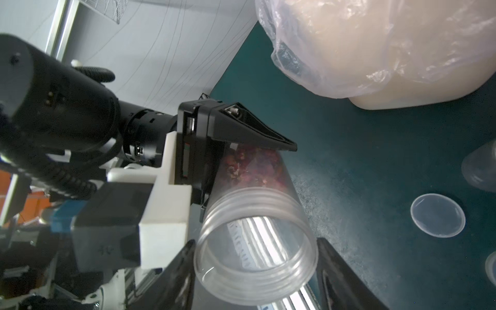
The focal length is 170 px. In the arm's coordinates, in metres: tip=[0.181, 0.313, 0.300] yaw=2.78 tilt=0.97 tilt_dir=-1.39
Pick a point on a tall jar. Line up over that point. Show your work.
Tall jar: pixel (268, 204)
Spot straight below the gripper: (351, 224)
Gap right in the picture ~ 0.013 m (as if seen from straight overhead; perspective puts the point's pixel left of the landing spot)
Gap up in the picture ~ 0.021 m
Picture right, in the arm's axes = (cos(yaw), sin(yaw)) = (cos(2.78), sin(2.78)) = (-0.935, 0.354)
Picture up, in the arm's axes = (-sin(yaw), cos(yaw)) = (-0.354, -0.935)
Move = gap right * picture right + gap up * picture up = 0.013 * (-0.935, 0.354) + 0.021 * (-0.354, -0.935) = (-0.020, -0.015) m
Target = tip + move = (0.181, 0.313) + (-0.020, -0.015) = (0.161, 0.298) m
Distance to move = sqrt((-0.020)**2 + (-0.015)**2) = 0.025 m
Already lined up (within 0.02 m)? 0.025 >= 0.02, so no
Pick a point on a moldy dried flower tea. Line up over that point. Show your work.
Moldy dried flower tea: pixel (257, 161)
Spot straight below the gripper: (351, 224)
Gap right in the picture ~ -0.013 m
Gap up in the picture ~ 0.053 m
Picture right, in the arm's axes = (cos(yaw), sin(yaw)) = (cos(2.78), sin(2.78)) = (-0.935, 0.354)
Picture up, in the arm's axes = (-sin(yaw), cos(yaw)) = (-0.354, -0.935)
Move = gap right * picture right + gap up * picture up = -0.013 * (-0.935, 0.354) + 0.053 * (-0.354, -0.935) = (-0.007, -0.054) m
Target = tip + move = (0.181, 0.313) + (-0.007, -0.054) = (0.174, 0.259) m
Distance to move = sqrt((-0.007)**2 + (-0.054)**2) = 0.054 m
Already lined up (within 0.02 m)? 0.054 >= 0.02, so no
